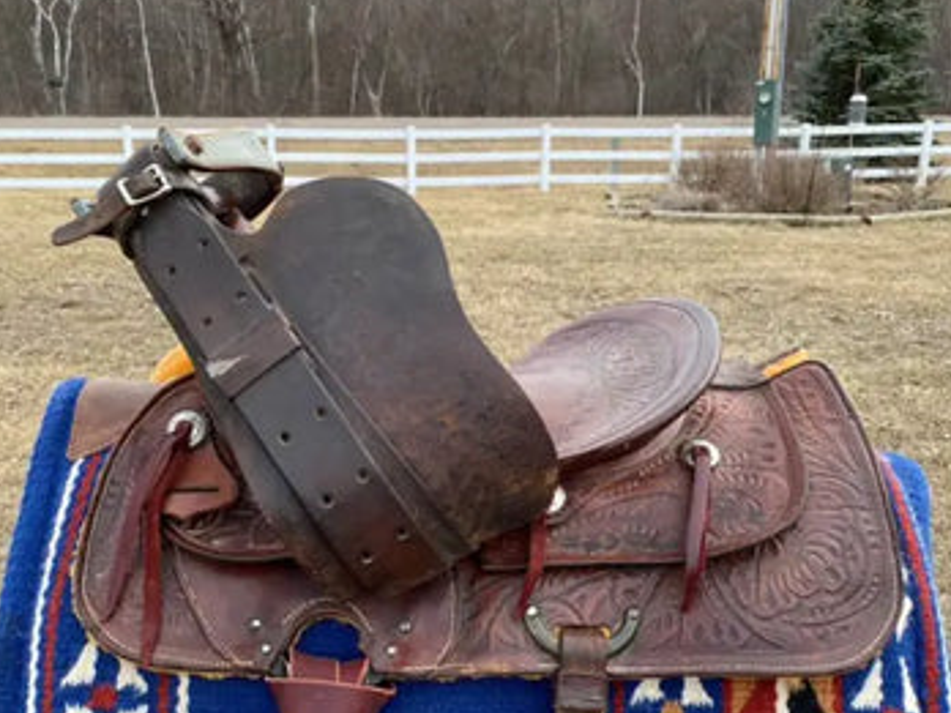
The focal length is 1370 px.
Question: distance from the rigging dee ring at (556, 632) to the saddle string at (157, 539)?
a. 69.6 centimetres
b. 34.3 centimetres
Answer: b

Question: distance from the spot at pixel (714, 640) to the saddle skirt at (561, 564)?
a. 9.6 centimetres
b. 14.1 centimetres
c. 20.7 centimetres
Answer: b

Question: distance from the spot at pixel (386, 539) to the spot at pixel (649, 711)?
a. 9.1 centimetres
b. 16.1 centimetres
c. 28.3 centimetres
d. 49.9 centimetres
Answer: c

Question: Compute the depth of the saddle string at (157, 539) in camera coordinates.
a. 115.7 centimetres
b. 40.5 centimetres
c. 68.5 centimetres
d. 24.0 centimetres
Answer: a

Question: The rigging dee ring is how far from the camera?
a. 204.0 centimetres
b. 112.9 centimetres
c. 62.5 centimetres
Answer: b

Question: What's the range from the camera to the saddle skirt?
a. 50.8 centimetres
b. 115.1 centimetres
c. 173.3 centimetres
d. 76.4 centimetres
Answer: b

